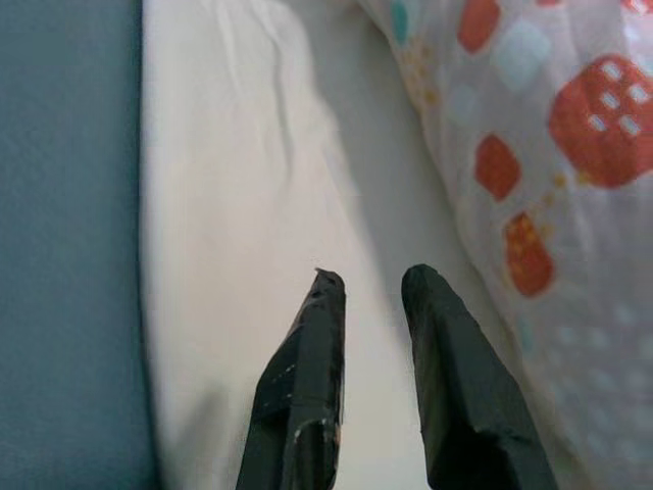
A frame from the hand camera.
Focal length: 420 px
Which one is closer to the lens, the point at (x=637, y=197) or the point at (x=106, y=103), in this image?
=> point at (x=637, y=197)
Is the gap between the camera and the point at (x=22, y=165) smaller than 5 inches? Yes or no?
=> No.
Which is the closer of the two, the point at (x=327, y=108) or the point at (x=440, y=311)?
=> point at (x=440, y=311)
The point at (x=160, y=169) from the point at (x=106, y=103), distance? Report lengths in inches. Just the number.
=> 2.4
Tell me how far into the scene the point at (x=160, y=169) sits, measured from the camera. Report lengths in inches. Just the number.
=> 13.5
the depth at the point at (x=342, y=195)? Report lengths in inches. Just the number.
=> 12.2
